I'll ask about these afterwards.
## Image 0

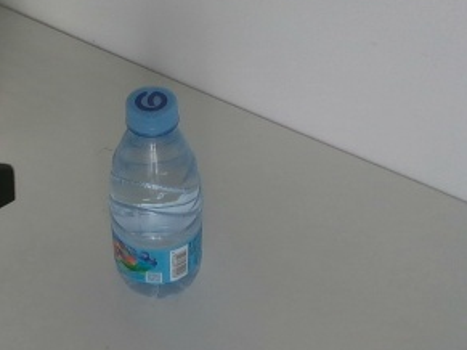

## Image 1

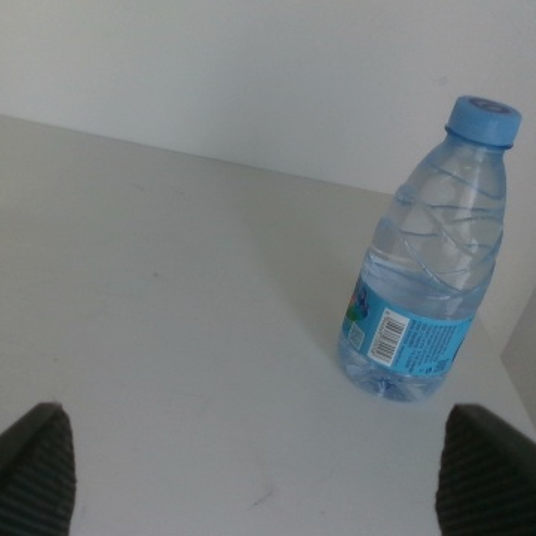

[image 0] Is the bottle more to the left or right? left
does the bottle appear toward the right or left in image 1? right
